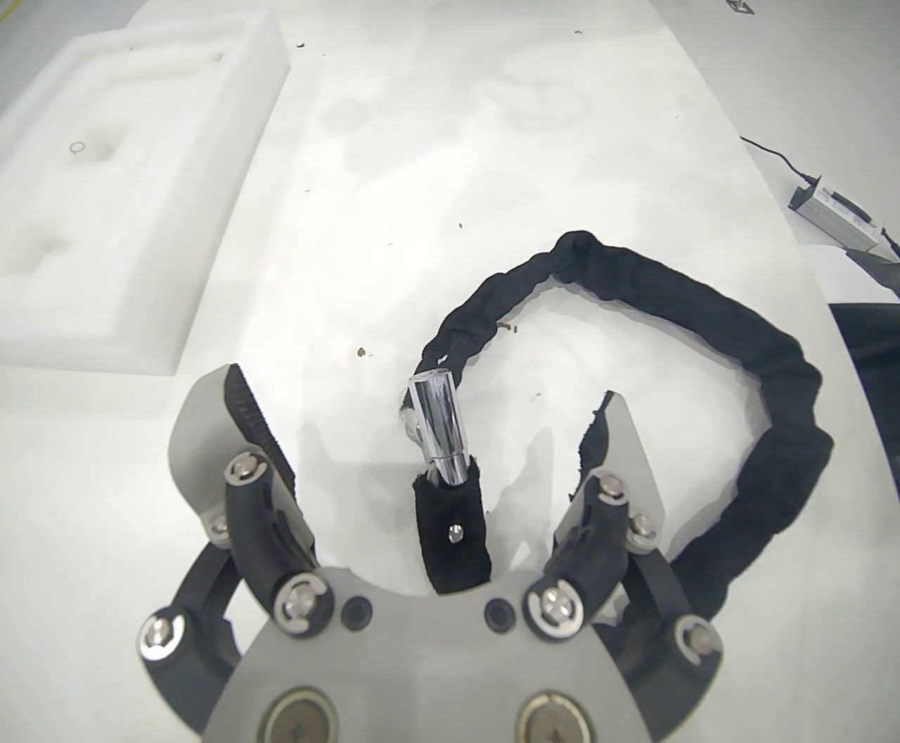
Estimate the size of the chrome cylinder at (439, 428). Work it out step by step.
True span ≈ 4.8 cm
Opposite edges: (427, 371), (451, 485)
Span in pixels = sqrt((451 - 427)^2 + (485 - 371)^2) = 116 px
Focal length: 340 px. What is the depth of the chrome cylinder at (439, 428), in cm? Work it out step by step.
Distance from the camera = focal length * true span / span in pixels = 340 * 4.8 / 116 = 14.1 cm
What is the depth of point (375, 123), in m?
0.25
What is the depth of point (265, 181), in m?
0.23
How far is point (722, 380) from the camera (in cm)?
17.6
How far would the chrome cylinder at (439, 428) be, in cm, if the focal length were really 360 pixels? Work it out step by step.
Distance from the camera = focal length * true span / span in pixels = 360 * 4.8 / 116 = 14.9 cm
